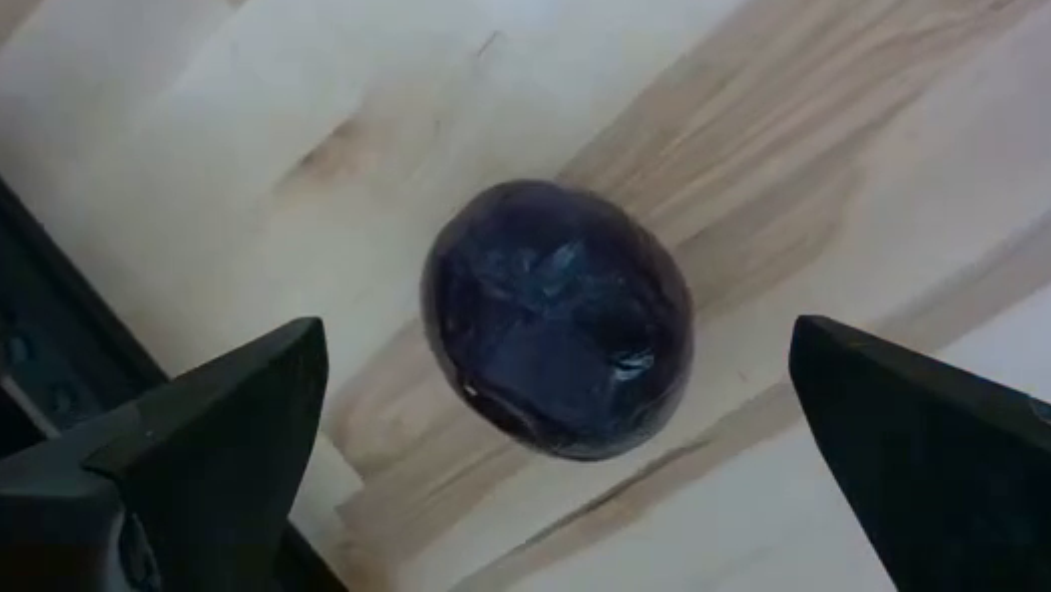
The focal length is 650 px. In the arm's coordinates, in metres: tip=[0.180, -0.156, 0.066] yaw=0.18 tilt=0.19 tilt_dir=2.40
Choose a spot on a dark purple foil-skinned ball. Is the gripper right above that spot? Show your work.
Dark purple foil-skinned ball: at (598, 328)
Where the gripper would land: (566, 282)
Gap right in the image ≈ 0.008 m
Gap up in the image ≈ -0.011 m
Image right, in the arm's axes = (cos(yaw), sin(yaw)) = (cos(0.18), sin(0.18)) = (0.984, 0.179)
Image up, in the arm's axes = (-sin(yaw), cos(yaw)) = (-0.179, 0.984)
Move = gap right × image right + gap up × image up = 0.008 × (0.984, 0.179) + (-0.011) × (-0.179, 0.984) = (0.010, -0.009) m
Goal = tip + move = (0.180, -0.156) + (0.010, -0.009) = (0.190, -0.165) m
Length of the move = √(0.010² + (-0.009)²) = 0.013 m
Lined up (within 0.02 m)? 0.013 < 0.02, so yes
